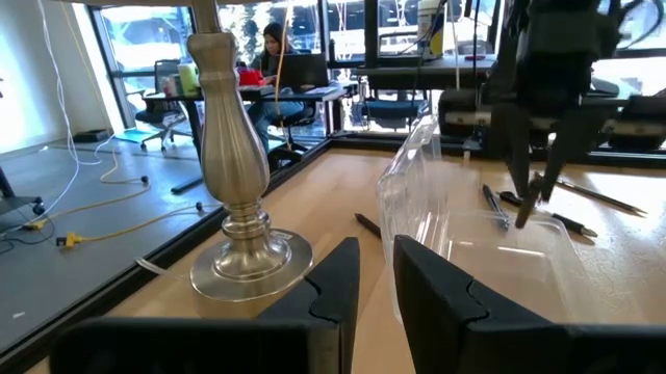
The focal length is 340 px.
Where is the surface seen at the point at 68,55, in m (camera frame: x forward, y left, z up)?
(4.416, 3.551, 1.796)

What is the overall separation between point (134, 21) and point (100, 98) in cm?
122.2

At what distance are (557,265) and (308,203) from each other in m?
0.341

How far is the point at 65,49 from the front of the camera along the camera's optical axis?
4.384 metres

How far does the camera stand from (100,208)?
2.803 metres

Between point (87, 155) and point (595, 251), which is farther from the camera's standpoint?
point (87, 155)

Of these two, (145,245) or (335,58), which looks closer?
(145,245)

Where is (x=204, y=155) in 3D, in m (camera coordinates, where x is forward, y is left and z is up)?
(0.294, 0.115, 0.031)

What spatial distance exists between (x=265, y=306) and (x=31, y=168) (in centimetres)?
500.9

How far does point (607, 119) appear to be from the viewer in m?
0.275

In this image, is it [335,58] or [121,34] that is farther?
[121,34]

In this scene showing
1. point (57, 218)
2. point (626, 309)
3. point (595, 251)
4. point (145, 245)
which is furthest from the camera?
point (57, 218)

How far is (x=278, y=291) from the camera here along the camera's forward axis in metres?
0.305

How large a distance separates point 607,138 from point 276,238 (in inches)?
12.68

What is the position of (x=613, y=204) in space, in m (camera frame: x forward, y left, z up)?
(0.483, -0.402, -0.019)

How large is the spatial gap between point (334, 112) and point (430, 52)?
42.58 inches

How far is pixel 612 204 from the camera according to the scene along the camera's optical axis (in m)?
0.484

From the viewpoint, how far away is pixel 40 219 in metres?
2.654

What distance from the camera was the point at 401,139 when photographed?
78.6 centimetres

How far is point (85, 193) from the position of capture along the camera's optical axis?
3.107m

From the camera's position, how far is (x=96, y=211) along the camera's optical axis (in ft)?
9.001

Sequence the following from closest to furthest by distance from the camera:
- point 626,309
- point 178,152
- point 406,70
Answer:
point 626,309 < point 406,70 < point 178,152

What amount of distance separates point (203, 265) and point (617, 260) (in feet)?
1.457
